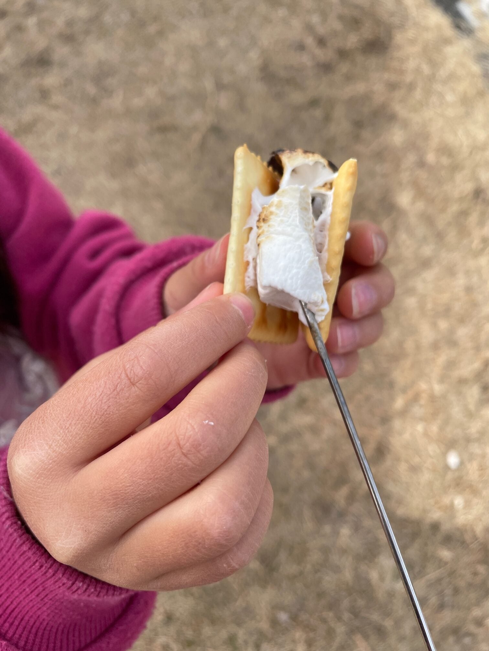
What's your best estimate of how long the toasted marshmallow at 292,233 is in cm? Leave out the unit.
4.2
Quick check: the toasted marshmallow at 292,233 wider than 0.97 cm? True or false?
True.
